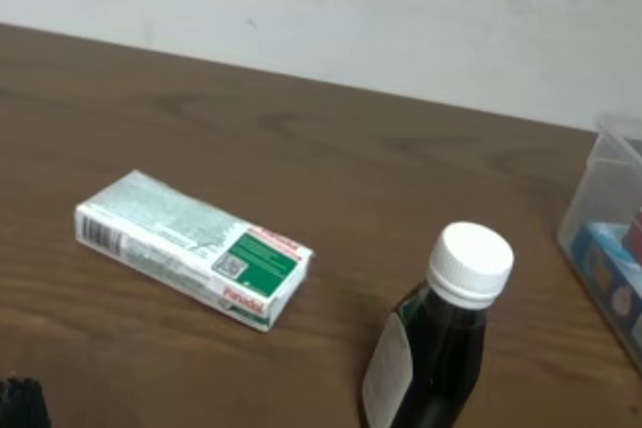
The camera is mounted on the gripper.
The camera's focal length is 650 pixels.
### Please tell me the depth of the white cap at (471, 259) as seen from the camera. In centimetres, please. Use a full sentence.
The camera is separated from the white cap at (471, 259) by 24.3 centimetres.

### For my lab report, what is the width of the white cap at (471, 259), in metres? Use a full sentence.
From the image, the width of the white cap at (471, 259) is estimated at 0.029 metres.

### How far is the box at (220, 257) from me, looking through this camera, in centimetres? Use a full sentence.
The box at (220, 257) is at a depth of 33.4 centimetres.

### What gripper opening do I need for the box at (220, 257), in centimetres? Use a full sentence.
A gripper closing on the box at (220, 257) needs an opening of about 4.9 centimetres.

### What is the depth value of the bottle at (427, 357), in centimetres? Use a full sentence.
The range from the camera to the bottle at (427, 357) is 25.9 centimetres.

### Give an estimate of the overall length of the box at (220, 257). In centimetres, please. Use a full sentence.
A ruler laid along the box at (220, 257) would read about 12.2 centimetres.

